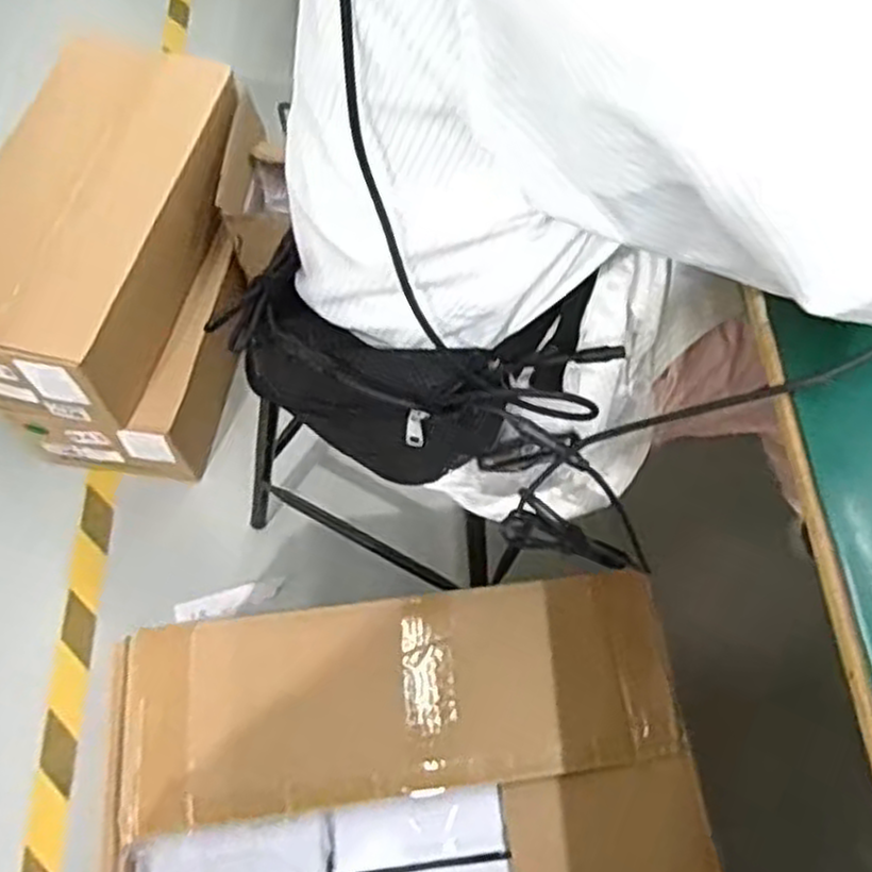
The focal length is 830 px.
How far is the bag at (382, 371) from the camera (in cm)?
61.7
